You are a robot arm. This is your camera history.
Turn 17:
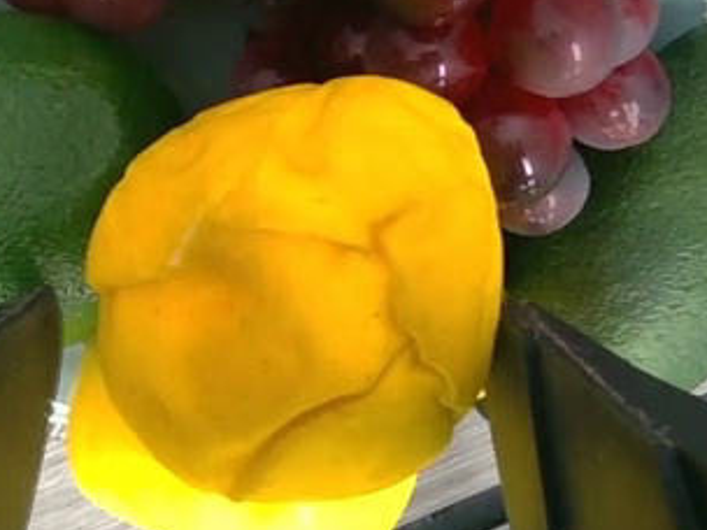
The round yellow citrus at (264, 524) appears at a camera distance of 17.2 cm.
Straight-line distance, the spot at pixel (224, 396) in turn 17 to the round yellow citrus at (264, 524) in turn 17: 5.8 cm.
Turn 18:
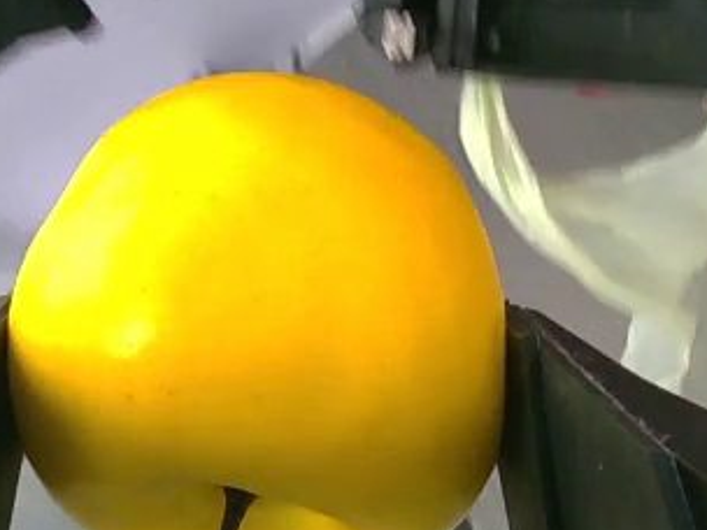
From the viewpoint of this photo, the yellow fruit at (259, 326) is 11.1 cm away.
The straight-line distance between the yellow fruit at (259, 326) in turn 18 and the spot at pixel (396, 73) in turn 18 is 63.4 cm.
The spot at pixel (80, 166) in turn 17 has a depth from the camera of 14.7 cm.
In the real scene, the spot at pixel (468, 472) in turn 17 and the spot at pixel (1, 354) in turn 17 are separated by 21.6 cm, point to point.
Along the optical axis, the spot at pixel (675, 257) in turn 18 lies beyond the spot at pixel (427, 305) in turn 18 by 15.0 cm.
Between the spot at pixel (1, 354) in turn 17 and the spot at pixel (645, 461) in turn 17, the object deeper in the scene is the spot at pixel (1, 354) in turn 17.
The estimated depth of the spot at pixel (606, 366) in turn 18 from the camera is 11.3 cm.
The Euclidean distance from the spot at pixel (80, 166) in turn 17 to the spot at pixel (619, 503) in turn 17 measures 9.8 cm.
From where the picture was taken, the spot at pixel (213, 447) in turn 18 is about 11.2 cm away.
